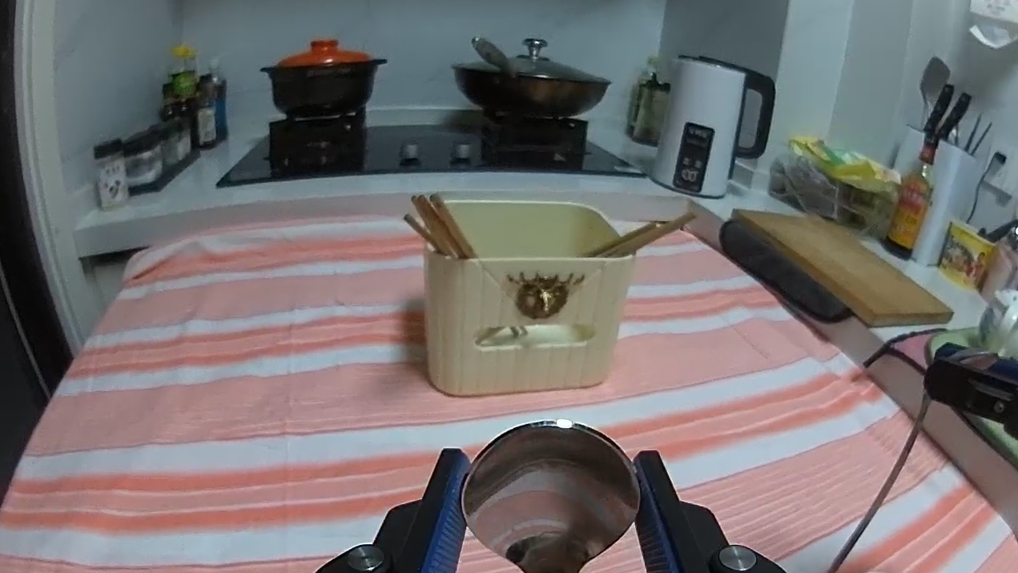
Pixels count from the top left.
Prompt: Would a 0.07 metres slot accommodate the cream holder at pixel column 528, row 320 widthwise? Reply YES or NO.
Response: NO

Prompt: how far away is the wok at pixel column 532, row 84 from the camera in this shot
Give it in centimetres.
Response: 79.7

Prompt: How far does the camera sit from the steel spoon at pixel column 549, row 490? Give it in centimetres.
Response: 10.5

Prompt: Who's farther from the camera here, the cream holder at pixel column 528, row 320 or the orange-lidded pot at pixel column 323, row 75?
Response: orange-lidded pot

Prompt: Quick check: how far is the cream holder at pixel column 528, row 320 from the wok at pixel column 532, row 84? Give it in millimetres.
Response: 606

